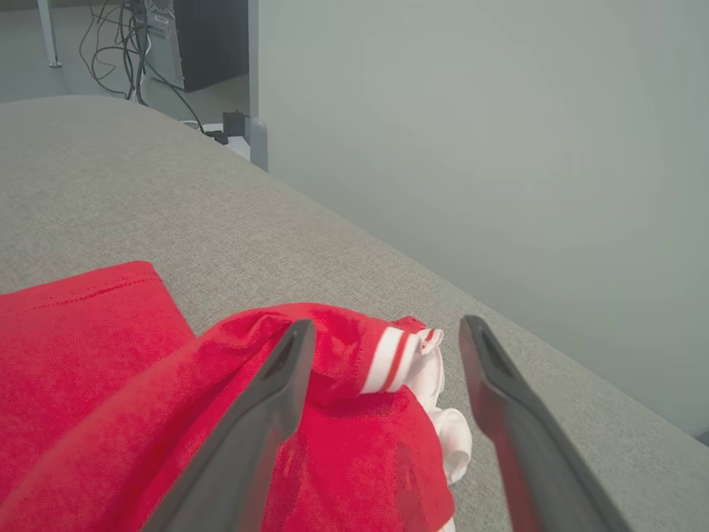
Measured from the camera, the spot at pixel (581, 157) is 38.8 centimeters away.
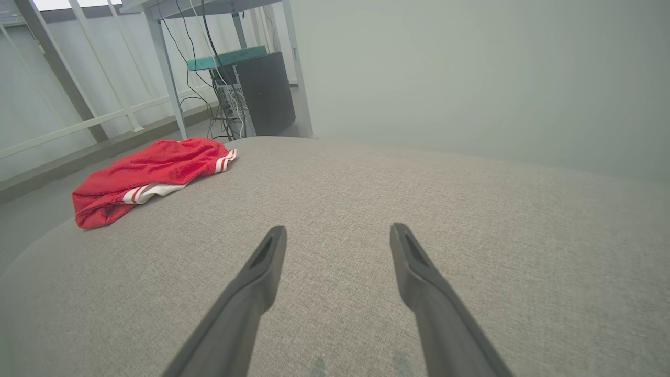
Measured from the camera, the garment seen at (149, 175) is 36.4 centimeters away.
